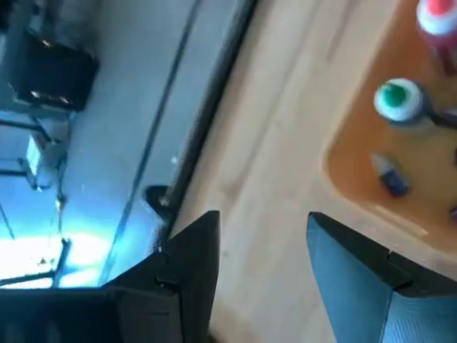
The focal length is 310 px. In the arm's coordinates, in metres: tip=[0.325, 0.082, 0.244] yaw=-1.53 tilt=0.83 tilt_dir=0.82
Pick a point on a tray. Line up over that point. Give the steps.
Tray: pixel (421, 151)
Where the gripper would land: (388, 233)
Offset right in the image ≈ 0.024 m
Offset up in the image ≈ 0.076 m
Image right, in the arm's axes = (cos(yaw), sin(yaw)) = (cos(-1.53), sin(-1.53)) = (0.041, -0.999)
Image up, in the arm's axes = (-sin(yaw), cos(yaw)) = (0.999, 0.041)
Move = offset right · image right + offset up · image up = 0.024 · (0.041, -0.999) + 0.076 · (0.999, 0.041) = (0.077, -0.021) m
Goal = tip + move = (0.325, 0.082) + (0.077, -0.021) = (0.402, 0.061) m
Distance to move = √(0.077² + (-0.021)²) = 0.080 m
Already lined up (within 0.02 m)? 0.080 ≥ 0.02, so no
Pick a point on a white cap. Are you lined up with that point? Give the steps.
White cap: pixel (440, 24)
Where the gripper would land: (388, 233)
Offset right in the image ≈ 0.057 m
Offset up in the image ≈ 0.134 m
Image right, in the arm's axes = (cos(yaw), sin(yaw)) = (cos(-1.53), sin(-1.53)) = (0.041, -0.999)
Image up, in the arm's axes = (-sin(yaw), cos(yaw)) = (0.999, 0.041)
Move = offset right · image right + offset up · image up = 0.057 · (0.041, -0.999) + 0.134 · (0.999, 0.041) = (0.136, -0.051) m
Goal = tip + move = (0.325, 0.082) + (0.136, -0.051) = (0.461, 0.031) m
Distance to move = √(0.136² + (-0.051)²) = 0.145 m
Lined up (within 0.02 m)? 0.145 ≥ 0.02, so no
